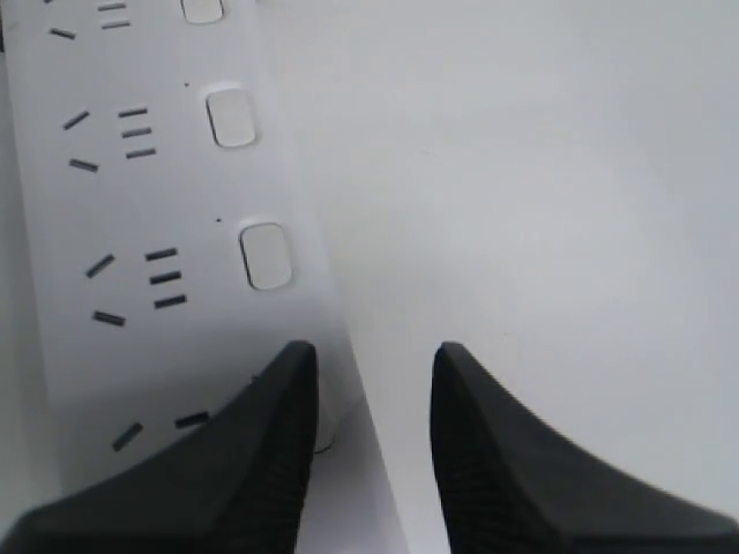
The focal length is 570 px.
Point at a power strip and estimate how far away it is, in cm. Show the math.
Position in the image: (178, 256)
Opposite edges: (30, 247), (309, 202)
Size in the image = √((309 - 30)² + (247 - 202)²) = 283 px
Physical size ≈ 6.6 cm
Depth = focal length × physical size / size in the image = 570 × 6.6 / 283 = 13.3 cm
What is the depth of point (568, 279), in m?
0.188
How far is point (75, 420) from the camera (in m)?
0.119
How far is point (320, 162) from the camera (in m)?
0.187
